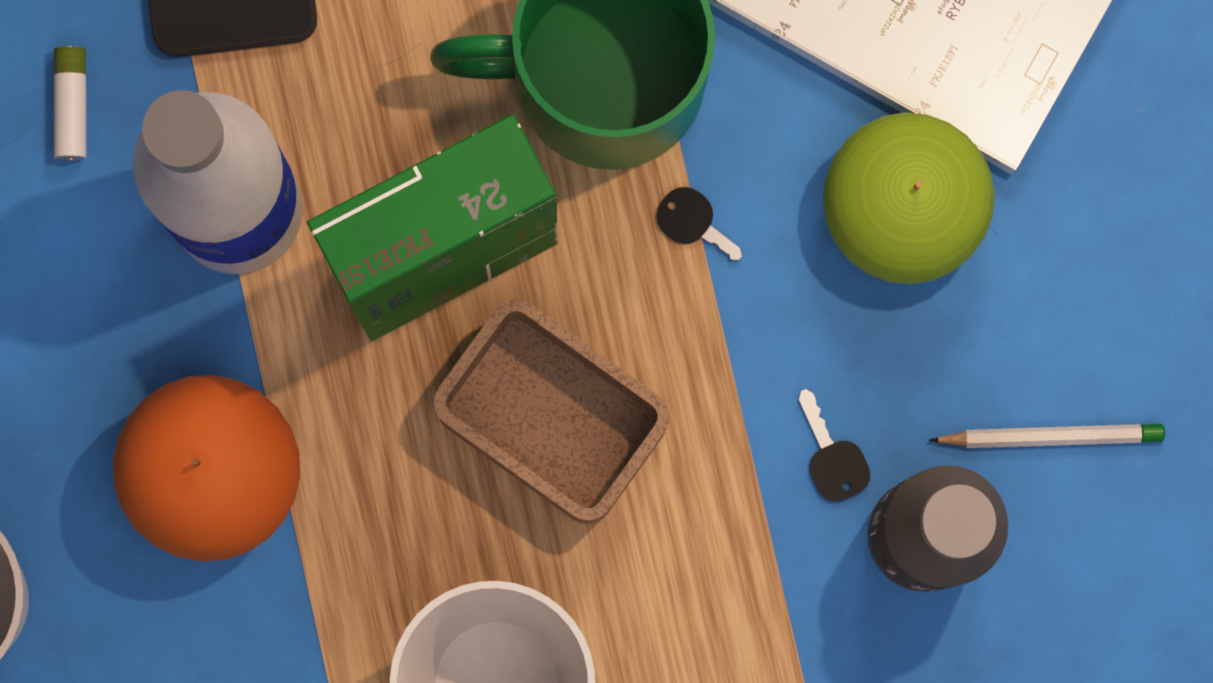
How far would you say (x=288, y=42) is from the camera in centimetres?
158.2

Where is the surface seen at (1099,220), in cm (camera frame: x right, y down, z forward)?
(22.4, -5.5, 158.6)

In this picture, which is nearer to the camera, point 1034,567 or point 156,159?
point 156,159

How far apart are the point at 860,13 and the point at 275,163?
294 mm

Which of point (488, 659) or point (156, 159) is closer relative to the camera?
point (156, 159)

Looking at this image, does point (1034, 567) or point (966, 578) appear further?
point (1034, 567)

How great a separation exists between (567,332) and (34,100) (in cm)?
26.9

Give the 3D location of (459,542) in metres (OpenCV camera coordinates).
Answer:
(-0.066, 0.090, 1.567)

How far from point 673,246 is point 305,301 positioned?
0.168 meters

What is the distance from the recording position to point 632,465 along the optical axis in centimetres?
153.0

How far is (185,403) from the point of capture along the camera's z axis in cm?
150.4

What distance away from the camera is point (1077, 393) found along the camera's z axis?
62.12 inches

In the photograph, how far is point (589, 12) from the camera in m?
1.586

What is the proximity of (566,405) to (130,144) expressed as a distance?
0.231 m

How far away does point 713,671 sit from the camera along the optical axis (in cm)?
156.3

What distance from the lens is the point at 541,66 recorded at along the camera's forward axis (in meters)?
1.584

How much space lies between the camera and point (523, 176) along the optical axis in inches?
55.70
